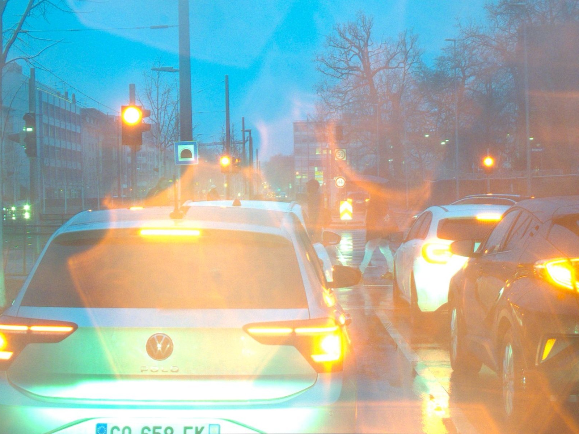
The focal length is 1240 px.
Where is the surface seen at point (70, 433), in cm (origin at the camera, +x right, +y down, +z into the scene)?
(-90, 88, 511)

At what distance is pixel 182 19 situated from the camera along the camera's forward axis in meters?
31.4

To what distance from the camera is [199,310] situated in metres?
5.21

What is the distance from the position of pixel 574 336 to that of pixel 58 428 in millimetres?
3431

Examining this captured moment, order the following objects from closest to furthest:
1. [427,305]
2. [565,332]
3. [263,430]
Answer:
1. [263,430]
2. [565,332]
3. [427,305]

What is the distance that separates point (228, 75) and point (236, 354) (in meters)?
26.9

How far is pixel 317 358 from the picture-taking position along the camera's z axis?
516 centimetres

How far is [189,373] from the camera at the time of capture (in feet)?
16.9

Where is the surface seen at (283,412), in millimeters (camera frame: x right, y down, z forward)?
(-27, 810, 5187)

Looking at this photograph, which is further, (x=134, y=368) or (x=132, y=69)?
(x=132, y=69)

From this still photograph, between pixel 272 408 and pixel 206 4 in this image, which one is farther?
pixel 206 4

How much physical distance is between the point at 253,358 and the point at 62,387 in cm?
81

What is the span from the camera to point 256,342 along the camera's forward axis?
518 centimetres

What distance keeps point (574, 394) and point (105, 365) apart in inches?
129

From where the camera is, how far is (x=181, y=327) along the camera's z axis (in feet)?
17.0

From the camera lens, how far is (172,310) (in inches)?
205

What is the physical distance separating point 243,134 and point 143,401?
2680cm

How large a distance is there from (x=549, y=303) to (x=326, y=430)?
2.77 m

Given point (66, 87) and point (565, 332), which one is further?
point (66, 87)

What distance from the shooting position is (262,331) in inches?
205

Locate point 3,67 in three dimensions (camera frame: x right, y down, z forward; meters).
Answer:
(-3.33, -1.74, 14.48)

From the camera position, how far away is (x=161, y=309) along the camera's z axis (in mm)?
5174

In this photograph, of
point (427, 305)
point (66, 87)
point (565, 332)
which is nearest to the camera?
point (565, 332)
